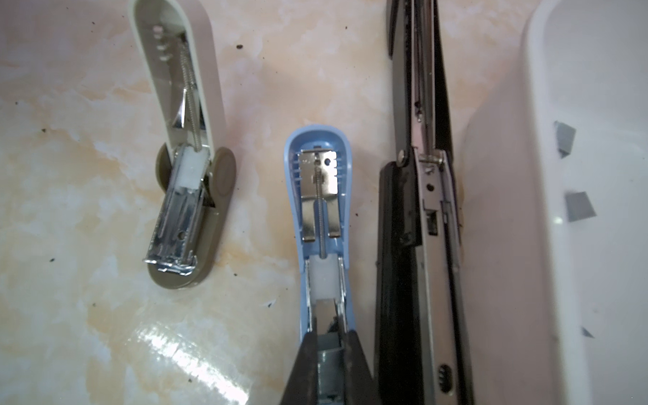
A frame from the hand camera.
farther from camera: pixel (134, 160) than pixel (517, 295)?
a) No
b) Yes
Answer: b) Yes
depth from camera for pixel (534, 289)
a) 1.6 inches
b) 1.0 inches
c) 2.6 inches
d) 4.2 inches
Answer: c) 2.6 inches
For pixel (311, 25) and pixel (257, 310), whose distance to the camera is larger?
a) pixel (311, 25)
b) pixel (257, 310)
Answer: a) pixel (311, 25)
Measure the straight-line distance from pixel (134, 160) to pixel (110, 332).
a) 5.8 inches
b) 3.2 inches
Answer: b) 3.2 inches
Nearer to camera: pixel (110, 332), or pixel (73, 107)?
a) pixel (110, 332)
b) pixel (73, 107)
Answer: a) pixel (110, 332)
